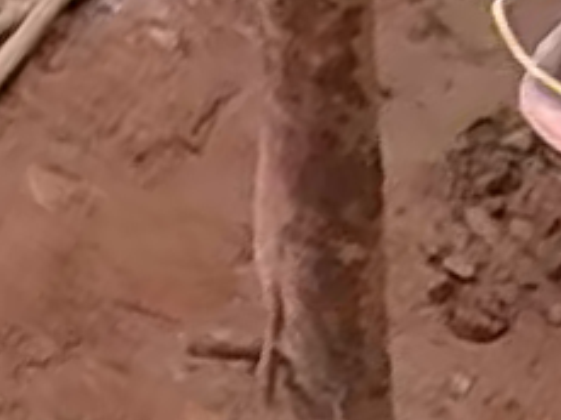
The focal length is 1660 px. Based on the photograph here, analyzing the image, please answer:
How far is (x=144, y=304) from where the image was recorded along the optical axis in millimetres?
1188

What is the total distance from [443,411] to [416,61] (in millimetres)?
444

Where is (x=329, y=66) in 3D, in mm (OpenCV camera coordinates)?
(17, -50, 577)

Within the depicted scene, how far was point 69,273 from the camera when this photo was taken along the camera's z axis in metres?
1.191

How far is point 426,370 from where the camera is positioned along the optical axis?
1.156 m

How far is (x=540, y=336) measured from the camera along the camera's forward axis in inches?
46.68

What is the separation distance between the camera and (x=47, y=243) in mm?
1207

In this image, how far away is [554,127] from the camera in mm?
1061

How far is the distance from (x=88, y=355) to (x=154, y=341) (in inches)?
1.93

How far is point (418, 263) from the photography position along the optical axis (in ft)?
4.109

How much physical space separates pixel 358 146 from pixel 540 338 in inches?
23.88

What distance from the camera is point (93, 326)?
116.5 cm

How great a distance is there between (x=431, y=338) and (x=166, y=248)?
20.4 cm

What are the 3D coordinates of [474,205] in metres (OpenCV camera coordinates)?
(0.152, -0.004, 1.296)

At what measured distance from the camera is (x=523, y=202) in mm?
1294

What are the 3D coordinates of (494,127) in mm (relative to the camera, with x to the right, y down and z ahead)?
(173, -67, 1340)

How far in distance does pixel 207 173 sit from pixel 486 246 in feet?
0.726

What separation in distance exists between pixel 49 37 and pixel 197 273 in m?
0.291
